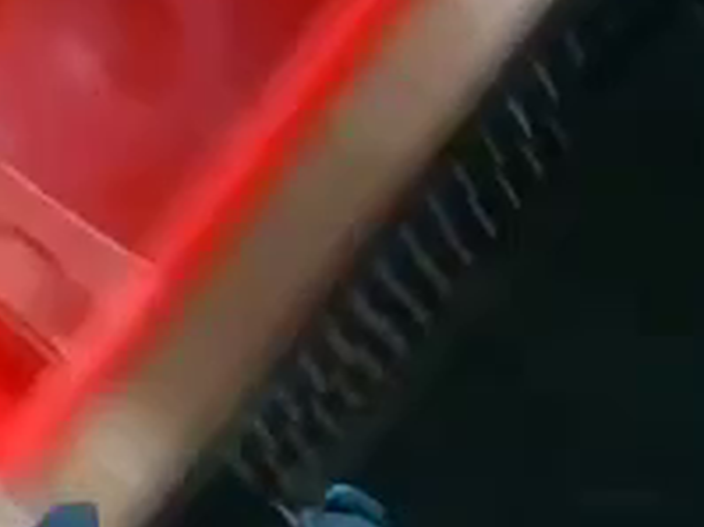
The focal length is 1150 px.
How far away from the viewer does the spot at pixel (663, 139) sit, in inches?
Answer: 9.5 inches
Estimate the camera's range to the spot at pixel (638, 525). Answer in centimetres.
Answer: 23.5 centimetres
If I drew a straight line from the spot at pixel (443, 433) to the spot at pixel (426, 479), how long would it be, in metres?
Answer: 0.010 metres
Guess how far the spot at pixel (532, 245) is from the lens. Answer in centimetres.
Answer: 24.2 centimetres
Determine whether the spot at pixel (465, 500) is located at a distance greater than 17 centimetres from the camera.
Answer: Yes
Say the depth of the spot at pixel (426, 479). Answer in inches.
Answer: 9.4 inches
